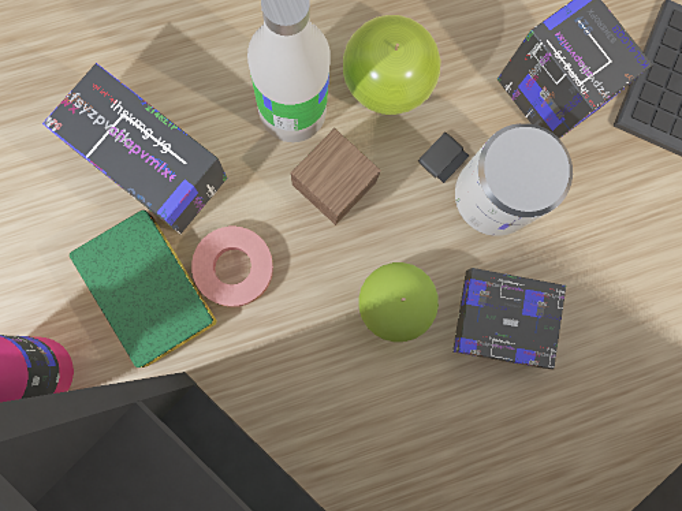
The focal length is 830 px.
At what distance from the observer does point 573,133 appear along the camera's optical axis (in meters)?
0.748

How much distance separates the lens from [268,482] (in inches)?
27.14

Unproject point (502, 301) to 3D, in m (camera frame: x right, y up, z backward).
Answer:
(0.136, -0.039, -0.699)

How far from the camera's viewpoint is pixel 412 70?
674 millimetres

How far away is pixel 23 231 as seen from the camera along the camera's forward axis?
2.362 feet

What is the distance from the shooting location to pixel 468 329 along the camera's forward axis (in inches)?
27.35

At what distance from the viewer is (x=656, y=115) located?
2.414 ft

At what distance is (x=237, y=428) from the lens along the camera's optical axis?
2.275ft

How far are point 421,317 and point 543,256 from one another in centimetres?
14.1

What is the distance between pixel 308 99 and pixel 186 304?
0.197m

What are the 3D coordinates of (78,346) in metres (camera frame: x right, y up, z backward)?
(-0.221, -0.077, -0.711)

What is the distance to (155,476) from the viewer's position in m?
0.458

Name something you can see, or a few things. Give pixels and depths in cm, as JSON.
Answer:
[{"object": "box", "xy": [510, 319], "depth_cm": 69.7}, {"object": "cube", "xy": [335, 176], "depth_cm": 68.2}, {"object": "plug", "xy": [443, 157], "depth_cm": 73.3}]
